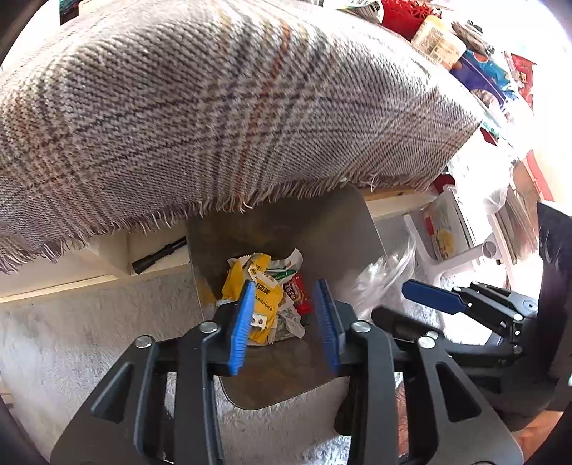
how far apart the surface at column 203, row 337 and the surface at column 302, row 95
(in cm) Return JSON.
Answer: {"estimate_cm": 11.4}
how far apart the surface at column 106, row 169 and the surface at column 245, row 173
(in cm) Return JSON.
Answer: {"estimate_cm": 8.9}
how far apart the surface at column 106, row 238 and the surface at column 369, row 240
(in cm) Return JSON.
Answer: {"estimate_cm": 32.4}
Can you tell how much farther the camera is from the surface at column 369, row 240 than from the surface at column 106, row 169 in cm? Return JSON.
Answer: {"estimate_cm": 14.9}
What's the distance to the surface at column 203, row 337 from the camera position in cm? Return JSON.
Answer: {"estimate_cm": 6.9}
